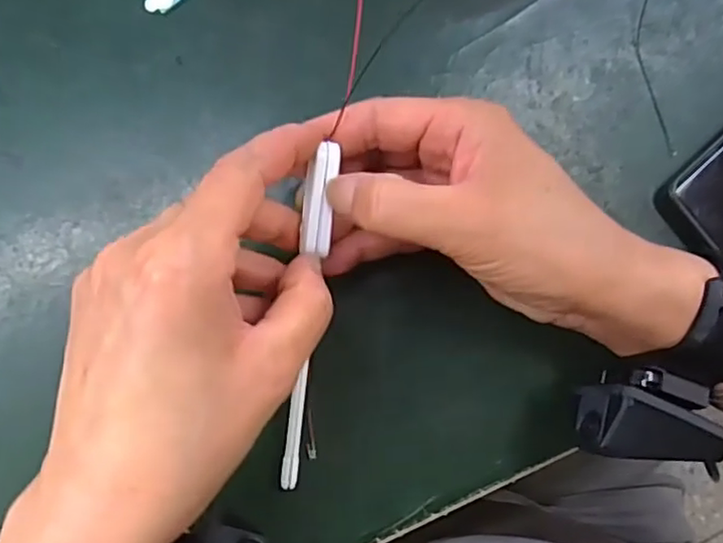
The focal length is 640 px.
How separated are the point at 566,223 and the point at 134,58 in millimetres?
202

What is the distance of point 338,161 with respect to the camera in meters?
0.253

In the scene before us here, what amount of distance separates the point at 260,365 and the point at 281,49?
0.533 ft

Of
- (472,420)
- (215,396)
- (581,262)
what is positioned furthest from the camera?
(472,420)

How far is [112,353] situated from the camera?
19.0cm

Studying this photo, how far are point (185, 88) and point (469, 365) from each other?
7.13 inches

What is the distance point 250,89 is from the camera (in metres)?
0.303

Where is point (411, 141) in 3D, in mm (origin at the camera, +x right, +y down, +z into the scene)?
(21, -50, 253)

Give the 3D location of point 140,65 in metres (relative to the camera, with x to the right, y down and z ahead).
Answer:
(-0.096, -0.089, 0.300)

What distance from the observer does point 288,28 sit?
30.3 centimetres

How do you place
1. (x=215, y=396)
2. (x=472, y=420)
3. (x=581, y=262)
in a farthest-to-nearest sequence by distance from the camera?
(x=472, y=420), (x=581, y=262), (x=215, y=396)

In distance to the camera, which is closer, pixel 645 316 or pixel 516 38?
pixel 645 316

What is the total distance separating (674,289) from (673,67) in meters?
0.136

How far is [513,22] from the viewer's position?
31.1 cm

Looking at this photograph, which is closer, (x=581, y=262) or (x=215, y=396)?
(x=215, y=396)

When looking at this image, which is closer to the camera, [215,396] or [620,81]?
[215,396]

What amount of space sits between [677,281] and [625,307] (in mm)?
22

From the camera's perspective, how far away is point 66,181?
298 millimetres

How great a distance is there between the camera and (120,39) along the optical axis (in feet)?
0.980

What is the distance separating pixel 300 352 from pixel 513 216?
0.290 ft

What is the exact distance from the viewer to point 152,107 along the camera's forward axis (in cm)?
29.9

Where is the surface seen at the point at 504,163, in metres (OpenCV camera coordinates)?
(0.053, -0.039, 0.235)

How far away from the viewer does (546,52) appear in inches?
12.18
